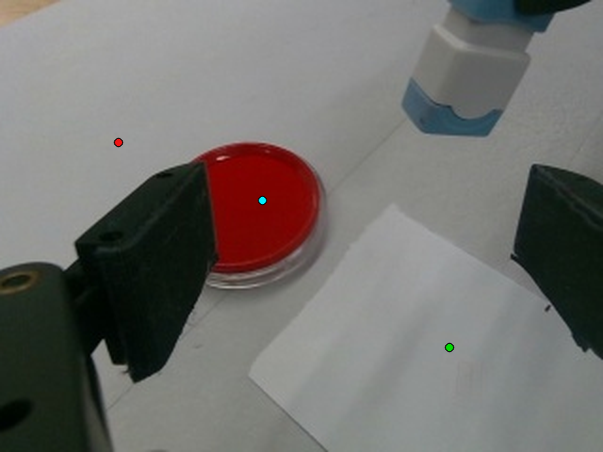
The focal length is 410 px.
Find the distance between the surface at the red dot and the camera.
9.7 inches
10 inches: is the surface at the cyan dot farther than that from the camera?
No
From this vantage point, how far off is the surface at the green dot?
6.4 inches
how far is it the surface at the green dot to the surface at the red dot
8.3 inches
